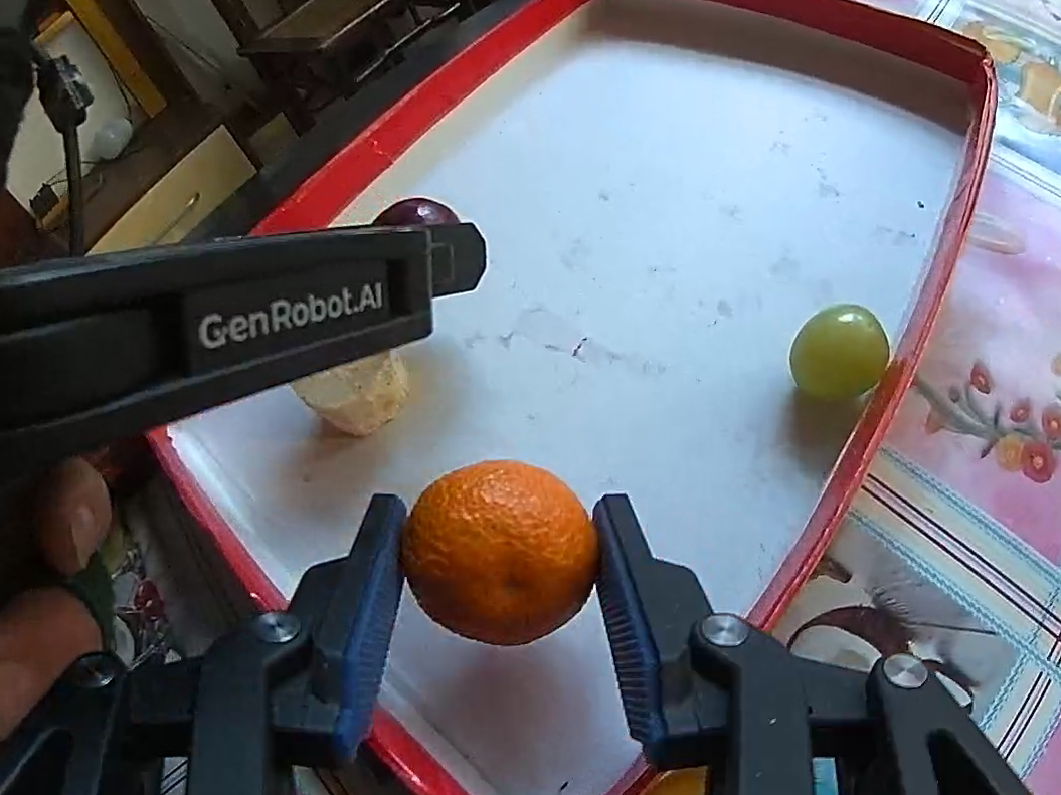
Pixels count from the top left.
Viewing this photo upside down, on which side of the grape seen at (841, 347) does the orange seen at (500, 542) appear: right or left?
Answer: right
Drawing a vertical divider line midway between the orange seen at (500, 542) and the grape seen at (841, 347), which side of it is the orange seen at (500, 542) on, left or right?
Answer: left
